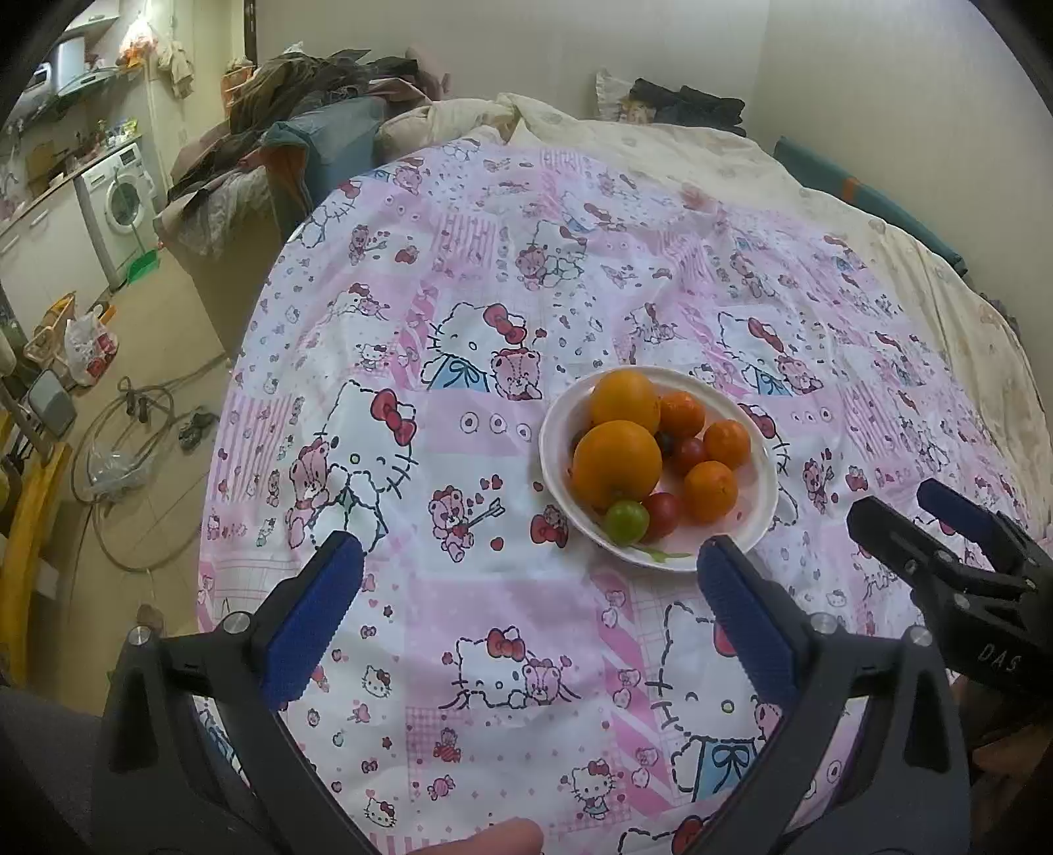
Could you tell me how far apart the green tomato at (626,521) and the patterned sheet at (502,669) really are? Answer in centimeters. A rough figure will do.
12 centimeters
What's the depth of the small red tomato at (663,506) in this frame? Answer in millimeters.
270 millimeters
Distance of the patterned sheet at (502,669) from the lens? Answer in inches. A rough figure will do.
8 inches
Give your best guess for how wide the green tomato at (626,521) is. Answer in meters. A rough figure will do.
0.03 meters
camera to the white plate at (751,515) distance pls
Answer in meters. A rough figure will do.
0.28 meters
